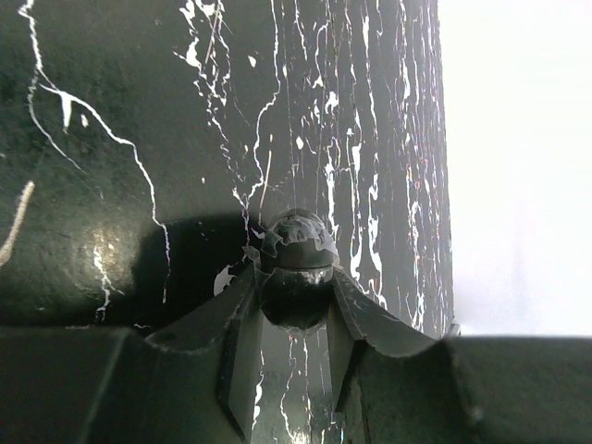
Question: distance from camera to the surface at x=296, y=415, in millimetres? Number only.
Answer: 182

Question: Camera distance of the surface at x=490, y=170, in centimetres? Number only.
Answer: 64.5

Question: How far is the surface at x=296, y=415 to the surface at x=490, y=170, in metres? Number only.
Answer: 0.612

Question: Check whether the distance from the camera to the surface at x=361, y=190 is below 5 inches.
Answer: No.

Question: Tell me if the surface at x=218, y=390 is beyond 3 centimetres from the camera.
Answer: Yes.

